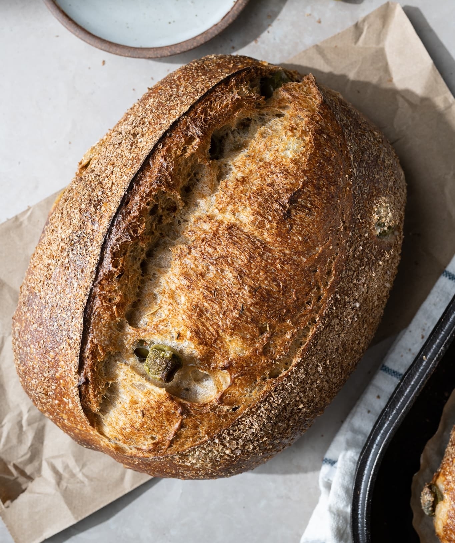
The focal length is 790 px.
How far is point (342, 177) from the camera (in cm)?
43.8
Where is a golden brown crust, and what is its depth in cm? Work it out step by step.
Location: (257, 278)
Edge pixels: (88, 444), (339, 99)
Size in pixels = √((339 - 88)² + (444 - 99)²) = 427 px
Physical size ≈ 23.5 cm
Distance = focal length × physical size / size in pixels = 790 × 23.5 / 427 = 43.5 cm
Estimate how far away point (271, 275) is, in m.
0.42
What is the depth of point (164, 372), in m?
0.42
